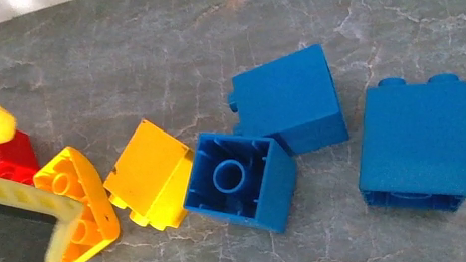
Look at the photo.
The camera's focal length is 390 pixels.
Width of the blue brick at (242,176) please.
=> It's about 1.3 inches across.
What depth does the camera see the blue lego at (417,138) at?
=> Somewhere near 5.1 inches.
